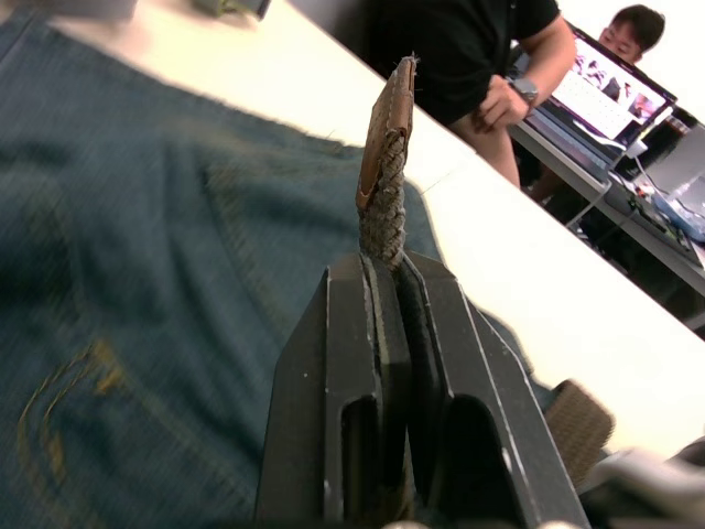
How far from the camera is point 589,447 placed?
217 millimetres

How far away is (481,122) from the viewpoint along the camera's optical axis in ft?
3.011

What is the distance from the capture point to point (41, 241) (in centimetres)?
14.8

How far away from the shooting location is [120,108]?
0.265 metres

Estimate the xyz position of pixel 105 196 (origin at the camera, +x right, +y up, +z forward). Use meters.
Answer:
(-0.097, 0.026, 0.172)

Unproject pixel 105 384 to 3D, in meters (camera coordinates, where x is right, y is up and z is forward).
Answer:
(-0.085, -0.042, 0.151)

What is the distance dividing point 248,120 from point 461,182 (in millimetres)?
261

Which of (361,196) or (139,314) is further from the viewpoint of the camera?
(139,314)

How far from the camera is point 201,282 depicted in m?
0.200

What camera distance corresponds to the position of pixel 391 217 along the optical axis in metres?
0.090

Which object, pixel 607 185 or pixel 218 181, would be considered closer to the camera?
pixel 218 181

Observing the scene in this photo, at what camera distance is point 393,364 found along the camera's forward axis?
0.062 metres

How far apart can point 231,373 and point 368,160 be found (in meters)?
0.119

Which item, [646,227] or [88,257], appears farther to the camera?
[646,227]

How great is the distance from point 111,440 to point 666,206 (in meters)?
1.367

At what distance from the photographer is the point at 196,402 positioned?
0.539 ft

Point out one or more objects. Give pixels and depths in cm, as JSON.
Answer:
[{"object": "person", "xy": [485, 55], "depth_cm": 90.6}]

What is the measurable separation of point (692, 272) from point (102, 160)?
1.263m
